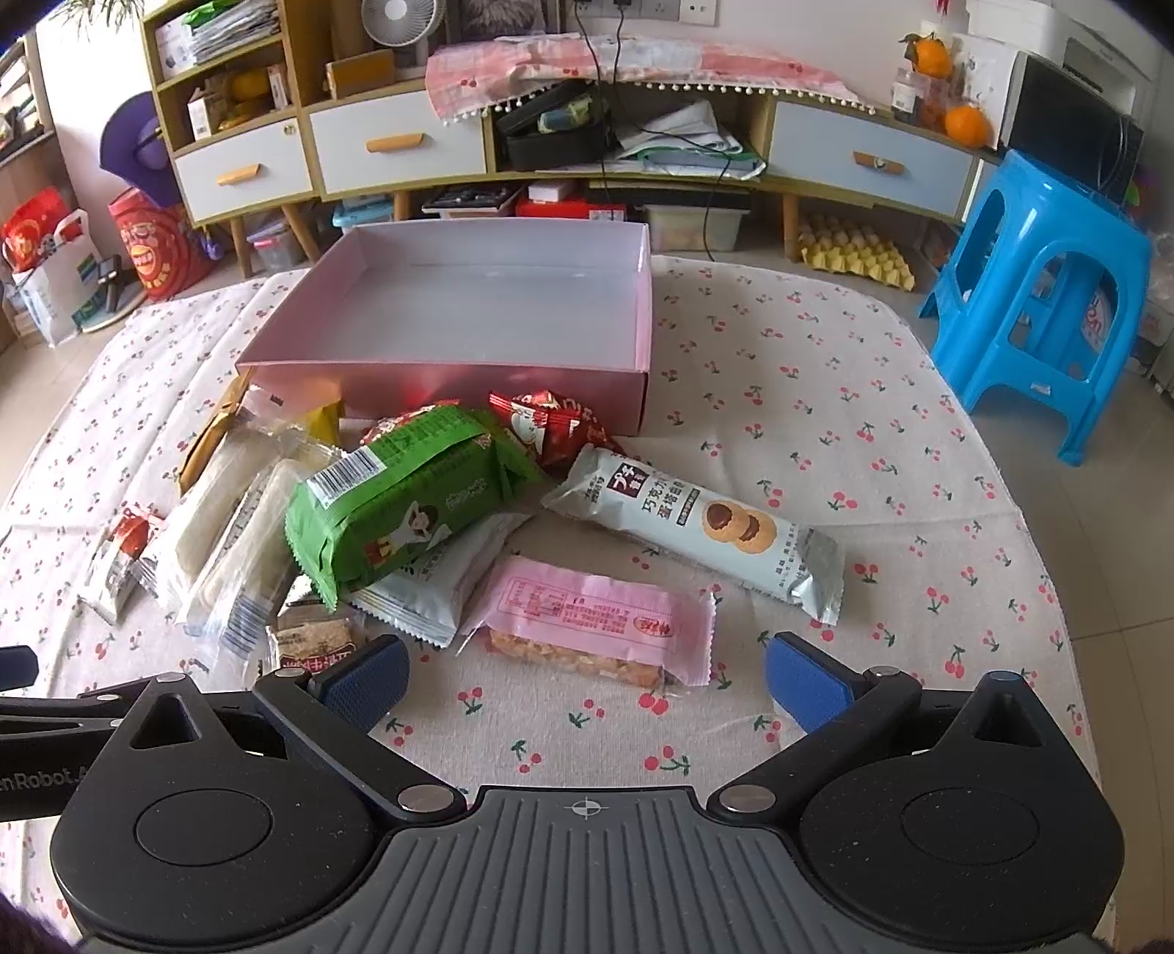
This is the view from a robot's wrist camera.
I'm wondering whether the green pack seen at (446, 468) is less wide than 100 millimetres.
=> yep
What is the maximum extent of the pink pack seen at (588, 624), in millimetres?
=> ~95 millimetres
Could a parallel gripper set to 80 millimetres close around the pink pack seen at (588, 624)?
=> yep
